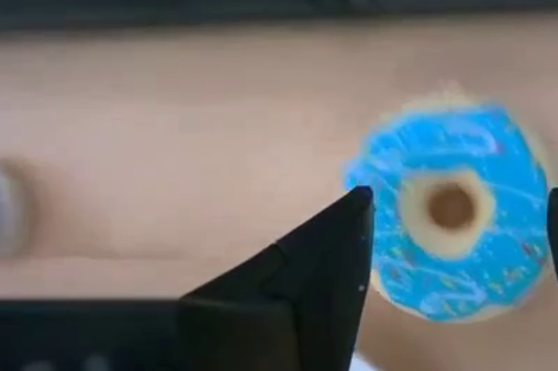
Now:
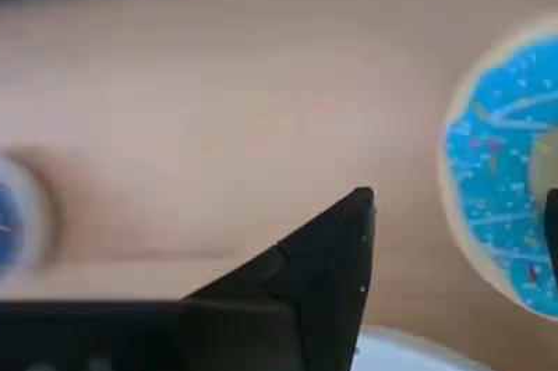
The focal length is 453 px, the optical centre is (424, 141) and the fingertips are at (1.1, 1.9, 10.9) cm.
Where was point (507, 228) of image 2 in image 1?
[384, 241]
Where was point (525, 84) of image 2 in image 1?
[401, 143]
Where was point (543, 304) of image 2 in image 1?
[403, 299]
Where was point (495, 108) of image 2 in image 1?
[381, 157]
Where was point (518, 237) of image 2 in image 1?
[389, 249]
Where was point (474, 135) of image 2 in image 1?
[365, 175]
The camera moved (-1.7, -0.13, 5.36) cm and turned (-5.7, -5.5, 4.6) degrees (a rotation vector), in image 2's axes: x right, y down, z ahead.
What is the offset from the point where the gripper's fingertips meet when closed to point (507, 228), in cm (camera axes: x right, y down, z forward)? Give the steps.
Match in image 1: (384, 241)
Lens distortion: small
With the camera's turn undone = (384, 241) rotated by (5.7, 5.5, -4.6) degrees = (434, 195)
Disparity in x = 434 - 507 = -73 px
Pixels from centre = 434 - 424 = 10 px
Depth = (focal length × move right - pixels from centre × move ahead) / disparity = (453 × (-1.7) - 10 × 5.36) / (-73) = (-770.1 - 53.6) / (-73) = -823.7 / (-73) = 11.3 cm
Right of the camera = (x - centre x) × depth / focal length = (507 - 424) × 11.3 / 453 = 2.1 cm
Down from the camera = (y - centre y) × depth / focal length = (228 - 141) × 11.3 / 453 = 2.2 cm
From the fingertips = (right, down, depth) - fingertips = (2.1, 2.2, 11.3) - (1.1, 1.9, 10.9) = (1.0, 0.3, 0.4) cm
Would closing now pinch that exact spot? yes
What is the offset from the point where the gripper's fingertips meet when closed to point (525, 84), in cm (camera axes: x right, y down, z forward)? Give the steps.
Match in image 1: (401, 143)
Lens distortion: small
With the camera's turn undone = (401, 143) rotated by (5.7, 5.5, -4.6) degrees = (443, 98)
Disparity in x = 443 - 525 = -82 px
Pixels from centre = 443 - 424 = 19 px
Depth = (focal length × move right - pixels from centre × move ahead) / disparity = (453 × (-1.7) - 19 × 5.36) / (-82) = (-770.1 - 101.84) / (-82) = -871.94 / (-82) = 10.6 cm
Right of the camera = (x - centre x) × depth / focal length = (525 - 424) × 10.6 / 453 = 2.4 cm
Down from the camera = (y - centre y) × depth / focal length = (84 - 141) × 10.6 / 453 = -1.3 cm
From the fingertips = (right, down, depth) - fingertips = (2.4, -1.3, 10.6) - (1.1, 1.9, 10.9) = (1.3, -3.2, -0.3) cm
Would closing now pinch that exact spot? no
